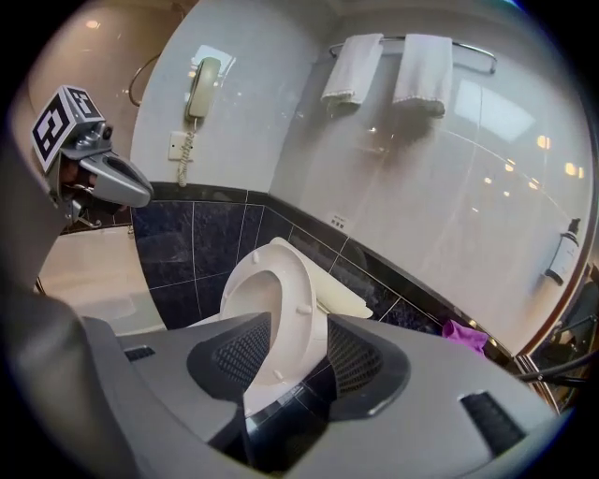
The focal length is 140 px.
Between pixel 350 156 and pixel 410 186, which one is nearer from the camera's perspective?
pixel 410 186

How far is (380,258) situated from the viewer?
378mm

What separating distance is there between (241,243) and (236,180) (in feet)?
1.09

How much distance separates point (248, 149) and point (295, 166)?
207mm

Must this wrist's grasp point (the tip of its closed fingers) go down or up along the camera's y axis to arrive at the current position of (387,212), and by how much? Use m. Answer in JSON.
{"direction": "up", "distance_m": 0.140}

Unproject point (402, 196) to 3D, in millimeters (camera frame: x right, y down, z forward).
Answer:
(273, -126, 321)

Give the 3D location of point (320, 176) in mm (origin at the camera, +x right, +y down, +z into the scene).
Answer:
(71, -244, 479)

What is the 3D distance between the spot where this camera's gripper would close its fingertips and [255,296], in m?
0.36

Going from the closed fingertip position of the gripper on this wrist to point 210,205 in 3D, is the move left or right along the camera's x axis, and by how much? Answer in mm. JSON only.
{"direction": "left", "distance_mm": 363}

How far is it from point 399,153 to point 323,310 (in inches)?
19.64

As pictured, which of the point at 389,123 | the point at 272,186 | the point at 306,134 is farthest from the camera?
the point at 272,186

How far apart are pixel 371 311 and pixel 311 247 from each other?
303 millimetres

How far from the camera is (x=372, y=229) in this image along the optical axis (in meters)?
0.39

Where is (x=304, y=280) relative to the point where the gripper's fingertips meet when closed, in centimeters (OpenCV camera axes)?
(1.6, 3.1, 21.4)

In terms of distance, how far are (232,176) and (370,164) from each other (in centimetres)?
51.0

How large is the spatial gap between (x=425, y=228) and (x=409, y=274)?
130 millimetres

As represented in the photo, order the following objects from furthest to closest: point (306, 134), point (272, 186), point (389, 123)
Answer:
point (272, 186) > point (306, 134) > point (389, 123)

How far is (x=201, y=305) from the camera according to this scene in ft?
2.36

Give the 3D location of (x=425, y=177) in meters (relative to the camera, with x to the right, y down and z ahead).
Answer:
(0.319, -0.171, 0.274)

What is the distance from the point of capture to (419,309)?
1.013ft

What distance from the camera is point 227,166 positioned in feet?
1.57

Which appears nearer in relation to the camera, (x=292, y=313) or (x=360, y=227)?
(x=292, y=313)

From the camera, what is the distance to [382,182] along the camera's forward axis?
351 mm

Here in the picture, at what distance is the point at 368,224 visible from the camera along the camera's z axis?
39.4 cm

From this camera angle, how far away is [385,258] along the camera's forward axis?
371 millimetres

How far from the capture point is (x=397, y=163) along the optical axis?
0.31m

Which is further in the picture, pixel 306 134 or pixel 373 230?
pixel 306 134
